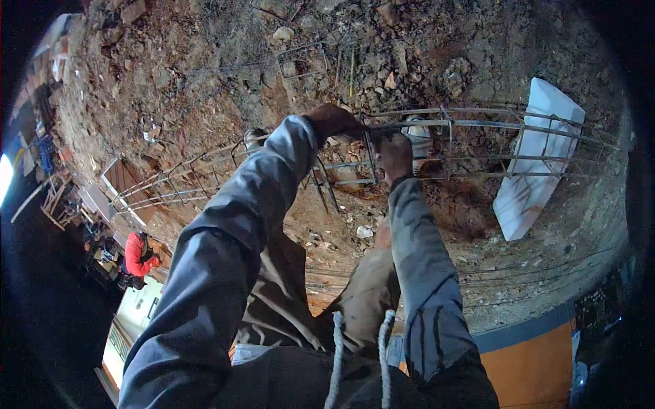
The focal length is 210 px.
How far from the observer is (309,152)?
0.952 ft

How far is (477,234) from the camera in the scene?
0.896 meters

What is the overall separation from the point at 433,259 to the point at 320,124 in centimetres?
26.2

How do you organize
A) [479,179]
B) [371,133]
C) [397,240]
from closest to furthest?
[397,240] → [371,133] → [479,179]

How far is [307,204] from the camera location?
1.028m

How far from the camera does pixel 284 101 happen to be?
66.8 cm

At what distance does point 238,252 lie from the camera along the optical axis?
8.40 inches

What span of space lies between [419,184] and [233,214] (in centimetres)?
30.2

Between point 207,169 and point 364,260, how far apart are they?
0.854m

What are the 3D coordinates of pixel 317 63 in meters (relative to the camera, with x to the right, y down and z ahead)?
(-0.013, -0.402, 0.530)

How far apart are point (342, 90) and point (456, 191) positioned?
601 mm

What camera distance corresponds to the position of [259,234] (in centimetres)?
24.0

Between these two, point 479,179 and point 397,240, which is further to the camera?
point 479,179

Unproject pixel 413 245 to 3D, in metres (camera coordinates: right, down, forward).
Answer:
(0.144, 0.072, 0.302)

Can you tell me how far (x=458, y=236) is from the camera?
3.087 ft

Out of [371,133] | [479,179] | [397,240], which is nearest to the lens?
[397,240]

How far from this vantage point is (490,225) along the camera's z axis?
0.822 metres

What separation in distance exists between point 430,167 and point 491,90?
1.243 feet

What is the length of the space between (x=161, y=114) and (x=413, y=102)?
1070 millimetres

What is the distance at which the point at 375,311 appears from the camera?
40.7 cm

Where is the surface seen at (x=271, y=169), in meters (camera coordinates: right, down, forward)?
(-0.064, -0.038, 0.261)
